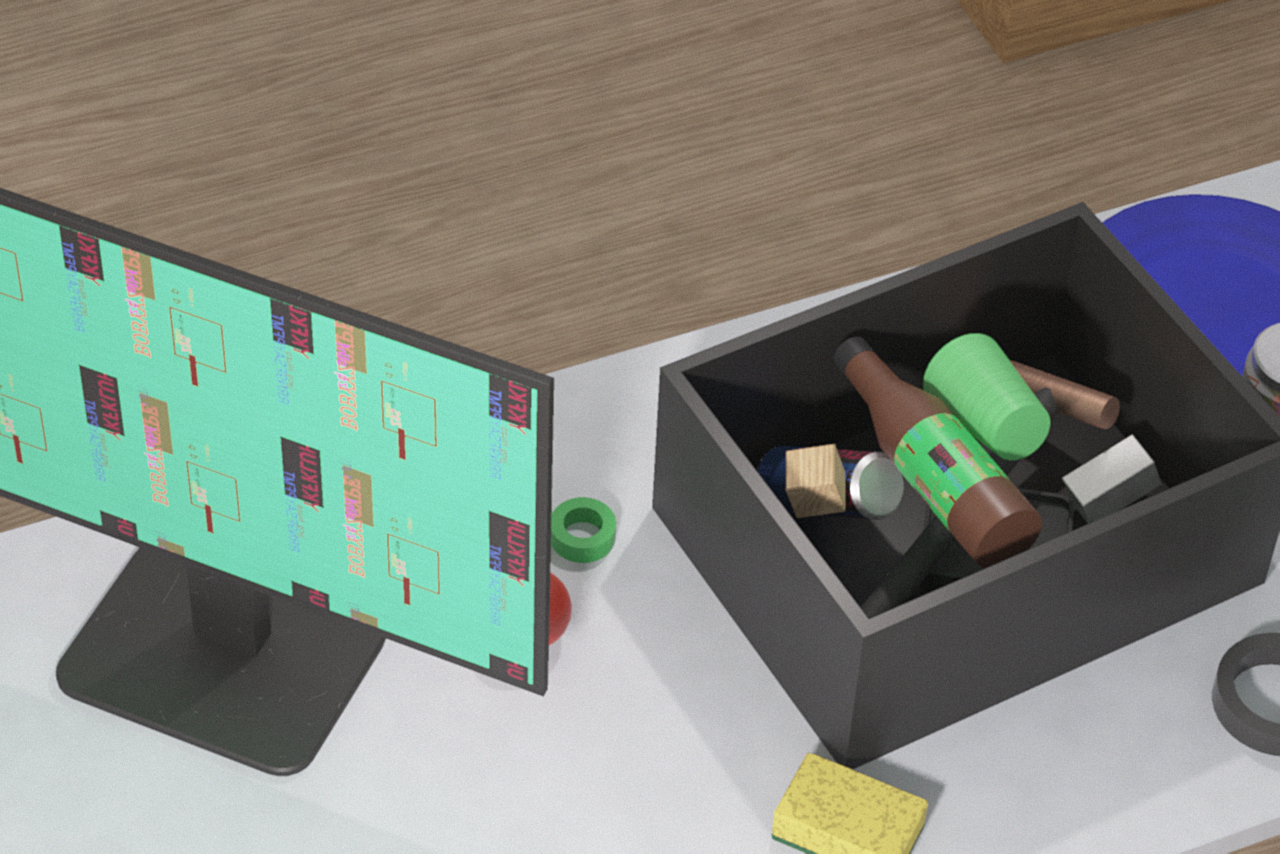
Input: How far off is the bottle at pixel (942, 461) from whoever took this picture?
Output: Roughly 2.44 m
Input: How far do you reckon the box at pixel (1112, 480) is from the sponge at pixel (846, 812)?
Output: Roughly 0.39 m
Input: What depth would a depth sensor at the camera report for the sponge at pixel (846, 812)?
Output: Roughly 2.38 m
